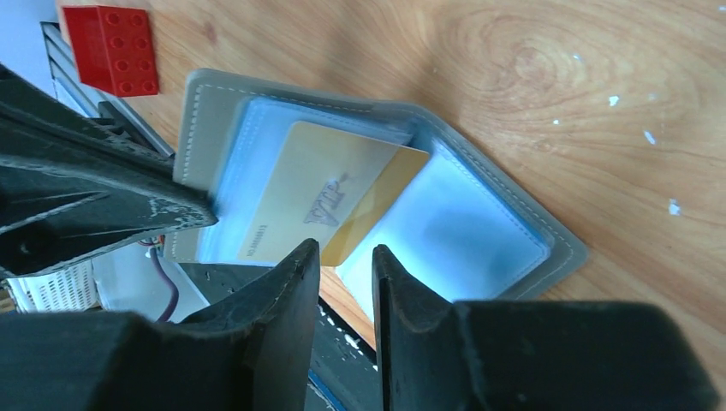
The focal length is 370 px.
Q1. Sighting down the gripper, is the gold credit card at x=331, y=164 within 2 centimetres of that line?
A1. Nope.

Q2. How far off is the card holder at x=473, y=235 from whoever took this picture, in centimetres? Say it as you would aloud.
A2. Fourteen centimetres.

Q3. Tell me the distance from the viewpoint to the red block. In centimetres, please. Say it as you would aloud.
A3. Twenty-seven centimetres.

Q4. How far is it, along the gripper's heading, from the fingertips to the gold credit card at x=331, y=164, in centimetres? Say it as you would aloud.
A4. One centimetre.

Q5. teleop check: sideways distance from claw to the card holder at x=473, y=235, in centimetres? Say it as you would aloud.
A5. Right: five centimetres.

